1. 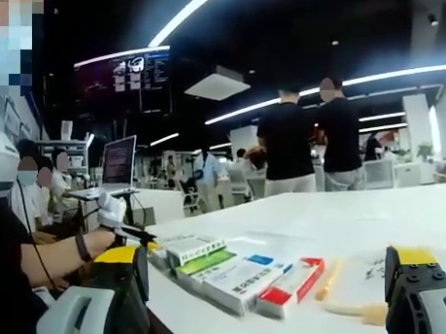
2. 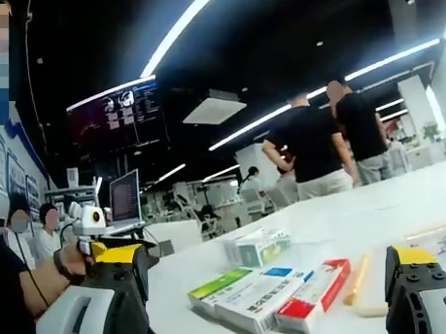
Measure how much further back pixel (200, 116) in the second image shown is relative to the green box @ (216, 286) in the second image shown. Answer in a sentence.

Measured from the camera, pixel (200, 116) in the second image shown sits behind the green box @ (216, 286) in the second image shown by 3.57 m.

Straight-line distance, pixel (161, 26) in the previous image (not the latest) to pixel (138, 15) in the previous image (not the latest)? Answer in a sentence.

A string stretched from pixel (161, 26) in the previous image (not the latest) to pixel (138, 15) in the previous image (not the latest) would measure 0.36 m.

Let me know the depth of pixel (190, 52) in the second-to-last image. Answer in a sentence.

Pixel (190, 52) in the second-to-last image has a depth from the camera of 2.88 m.

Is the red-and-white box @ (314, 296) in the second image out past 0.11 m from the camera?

yes

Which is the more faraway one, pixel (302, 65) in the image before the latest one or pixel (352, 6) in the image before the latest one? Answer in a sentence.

Given pixel (302, 65) in the image before the latest one and pixel (352, 6) in the image before the latest one, the farther one from the lens is pixel (302, 65) in the image before the latest one.

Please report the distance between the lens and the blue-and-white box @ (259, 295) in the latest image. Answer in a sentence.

The depth at the blue-and-white box @ (259, 295) in the latest image is 0.23 m.

